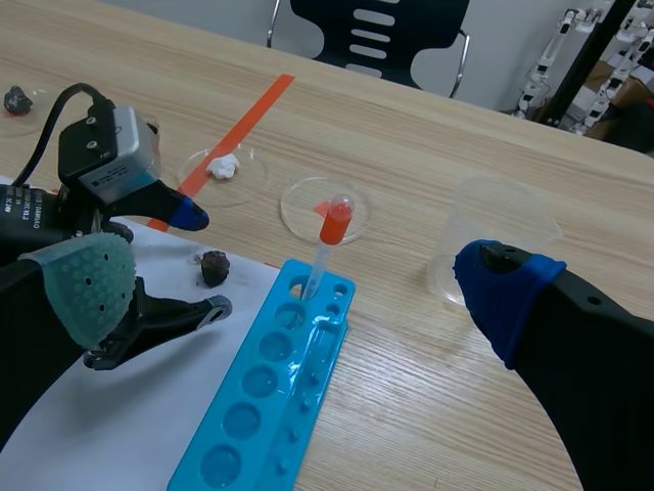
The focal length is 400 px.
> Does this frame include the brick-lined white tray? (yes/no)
no
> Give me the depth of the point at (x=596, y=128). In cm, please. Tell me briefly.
191.6 centimetres or so.
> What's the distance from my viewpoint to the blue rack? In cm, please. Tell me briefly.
Maybe 21.9 centimetres.
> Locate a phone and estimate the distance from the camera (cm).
This image doesn't seem to have a phone in it.
